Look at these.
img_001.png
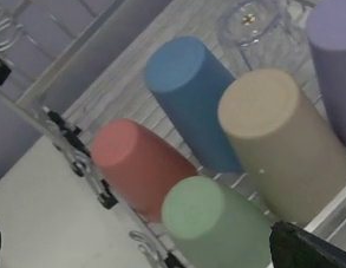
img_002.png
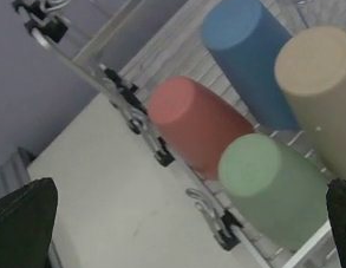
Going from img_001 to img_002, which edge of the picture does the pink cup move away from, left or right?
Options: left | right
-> left
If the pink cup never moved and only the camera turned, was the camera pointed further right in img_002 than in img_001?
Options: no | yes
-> no
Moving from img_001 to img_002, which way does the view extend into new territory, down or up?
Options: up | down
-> down
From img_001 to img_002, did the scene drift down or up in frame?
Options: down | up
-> up
